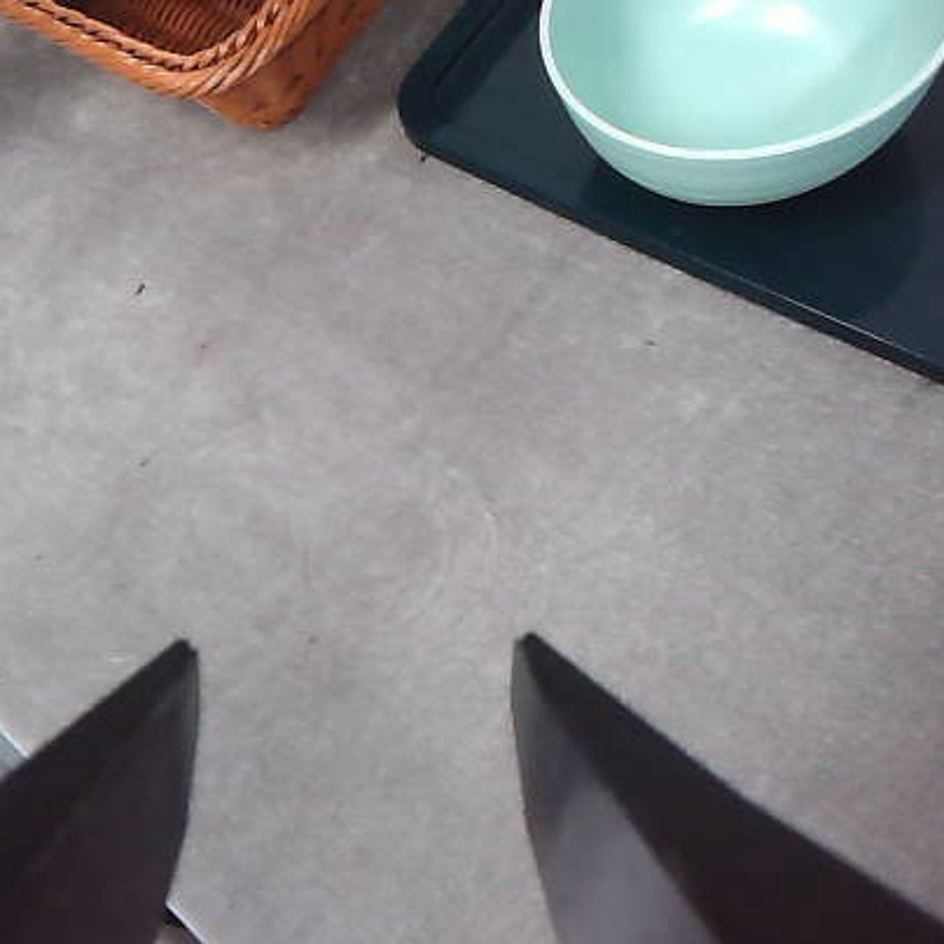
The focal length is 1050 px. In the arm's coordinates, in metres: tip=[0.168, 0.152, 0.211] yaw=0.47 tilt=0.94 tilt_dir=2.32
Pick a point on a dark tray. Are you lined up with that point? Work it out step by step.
Dark tray: pixel (935, 258)
Spot straight below the gripper: (599, 875)
Error right in the picture ≈ 0.119 m
Error up in the picture ≈ 0.168 m
Picture right, in the arm's axes = (cos(yaw), sin(yaw)) = (cos(0.47), sin(0.47)) = (0.892, 0.453)
Picture up, in the arm's axes = (-sin(yaw), cos(yaw)) = (-0.453, 0.892)
Move = error right · picture right + error up · picture up = 0.119 · (0.892, 0.453) + 0.168 · (-0.453, 0.892) = (0.030, 0.204) m
New position = tip + move = (0.168, 0.152) + (0.030, 0.204) = (0.198, 0.356) m
Distance to move = √(0.030² + 0.204²) = 0.206 m
Lined up (within 0.02 m)? 0.206 ≥ 0.02, so no
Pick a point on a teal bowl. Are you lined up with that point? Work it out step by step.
Teal bowl: pixel (748, 19)
Spot straight below the gripper: (599, 875)
Error right in the picture ≈ 0.083 m
Error up in the picture ≈ 0.272 m
Picture right, in the arm's axes = (cos(yaw), sin(yaw)) = (cos(0.47), sin(0.47)) = (0.892, 0.453)
Picture up, in the arm's axes = (-sin(yaw), cos(yaw)) = (-0.453, 0.892)
Move = error right · picture right + error up · picture up = 0.083 · (0.892, 0.453) + 0.272 · (-0.453, 0.892) = (-0.049, 0.280) m
New position = tip + move = (0.168, 0.152) + (-0.049, 0.280) = (0.119, 0.432) m
Distance to move = √((-0.049)² + 0.280²) = 0.284 m
Lined up (within 0.02 m)? 0.284 ≥ 0.02, so no
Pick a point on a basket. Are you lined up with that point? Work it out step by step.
Basket: pixel (246, 50)
Spot straight below the gripper: (599, 875)
Error right in the picture ≈ -0.084 m
Error up in the picture ≈ 0.259 m
Picture right, in the arm's axes = (cos(yaw), sin(yaw)) = (cos(0.47), sin(0.47)) = (0.892, 0.453)
Picture up, in the arm's axes = (-sin(yaw), cos(yaw)) = (-0.453, 0.892)
Move = error right · picture right + error up · picture up = -0.084 · (0.892, 0.453) + 0.259 · (-0.453, 0.892) = (-0.192, 0.193) m
New position = tip + move = (0.168, 0.152) + (-0.192, 0.193) = (-0.024, 0.345) m
Distance to move = √((-0.192)² + 0.193²) = 0.272 m
Lined up (within 0.02 m)? 0.272 ≥ 0.02, so no
